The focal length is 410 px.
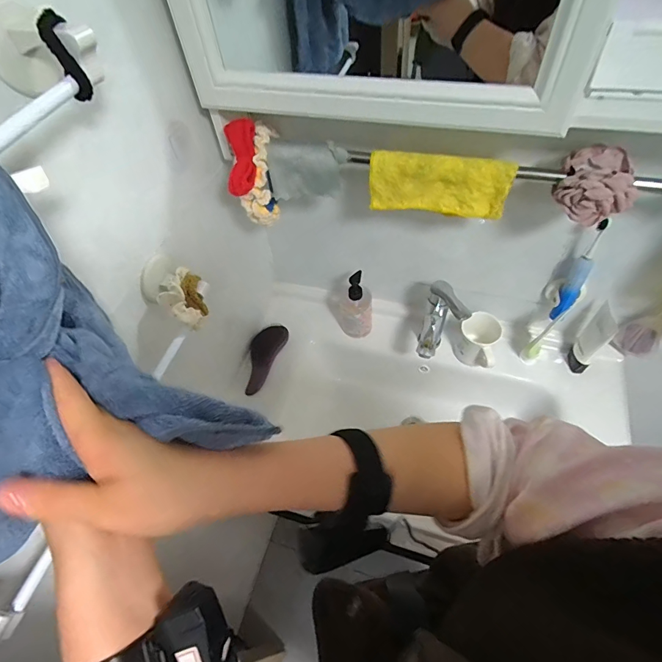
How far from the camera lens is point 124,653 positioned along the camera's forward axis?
0.793ft

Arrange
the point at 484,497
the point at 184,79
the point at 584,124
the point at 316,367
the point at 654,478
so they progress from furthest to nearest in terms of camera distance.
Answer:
the point at 316,367, the point at 184,79, the point at 584,124, the point at 484,497, the point at 654,478

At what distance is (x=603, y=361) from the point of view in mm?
879

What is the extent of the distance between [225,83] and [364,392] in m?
0.707

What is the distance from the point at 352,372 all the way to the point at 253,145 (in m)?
0.574

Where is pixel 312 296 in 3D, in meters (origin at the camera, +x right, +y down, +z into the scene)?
(-0.046, -0.087, 1.029)

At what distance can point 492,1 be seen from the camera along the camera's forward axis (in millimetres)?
923

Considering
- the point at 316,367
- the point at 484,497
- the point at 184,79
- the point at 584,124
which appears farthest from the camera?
the point at 316,367

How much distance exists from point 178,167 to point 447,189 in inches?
15.59

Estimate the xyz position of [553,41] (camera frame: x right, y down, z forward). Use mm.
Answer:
(228, -296, 417)

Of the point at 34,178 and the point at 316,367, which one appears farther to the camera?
the point at 316,367

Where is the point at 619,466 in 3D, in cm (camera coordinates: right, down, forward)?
(18.7, 8.8, 26.4)

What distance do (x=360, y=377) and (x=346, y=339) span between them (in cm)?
10.3

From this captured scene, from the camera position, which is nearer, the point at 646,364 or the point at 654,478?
the point at 654,478

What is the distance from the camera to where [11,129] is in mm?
313

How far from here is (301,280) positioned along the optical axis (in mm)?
1011

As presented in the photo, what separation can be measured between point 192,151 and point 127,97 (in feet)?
0.464

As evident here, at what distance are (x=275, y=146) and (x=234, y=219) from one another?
222 mm

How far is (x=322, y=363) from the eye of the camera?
0.994m

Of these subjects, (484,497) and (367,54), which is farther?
(367,54)

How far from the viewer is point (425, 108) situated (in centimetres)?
50.4

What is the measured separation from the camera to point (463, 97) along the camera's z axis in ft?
1.577

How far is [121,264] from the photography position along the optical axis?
1.777 feet
